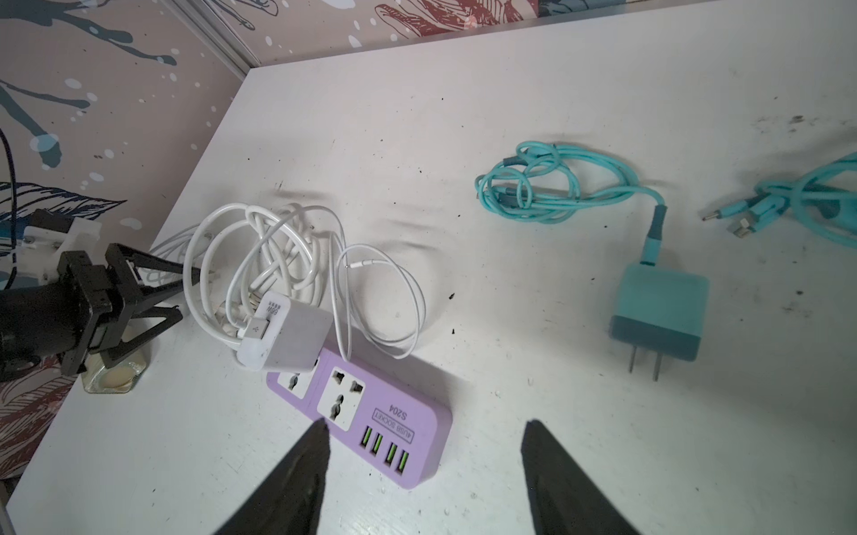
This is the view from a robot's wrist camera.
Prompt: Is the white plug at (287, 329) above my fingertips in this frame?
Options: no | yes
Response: yes

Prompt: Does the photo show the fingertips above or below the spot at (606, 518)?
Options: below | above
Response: above

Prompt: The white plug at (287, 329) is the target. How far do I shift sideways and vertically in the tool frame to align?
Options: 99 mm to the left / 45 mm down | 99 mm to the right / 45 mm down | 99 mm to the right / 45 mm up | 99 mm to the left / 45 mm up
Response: 99 mm to the left / 45 mm down

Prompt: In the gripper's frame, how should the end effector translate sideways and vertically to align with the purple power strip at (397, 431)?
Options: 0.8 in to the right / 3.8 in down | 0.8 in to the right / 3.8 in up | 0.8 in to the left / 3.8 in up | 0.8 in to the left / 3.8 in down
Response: 0.8 in to the left / 3.8 in down

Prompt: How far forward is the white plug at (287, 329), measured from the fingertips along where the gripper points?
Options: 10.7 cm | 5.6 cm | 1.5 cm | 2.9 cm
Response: 10.7 cm

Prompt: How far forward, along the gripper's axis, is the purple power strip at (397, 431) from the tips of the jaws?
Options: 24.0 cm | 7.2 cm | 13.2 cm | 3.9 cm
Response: 7.2 cm

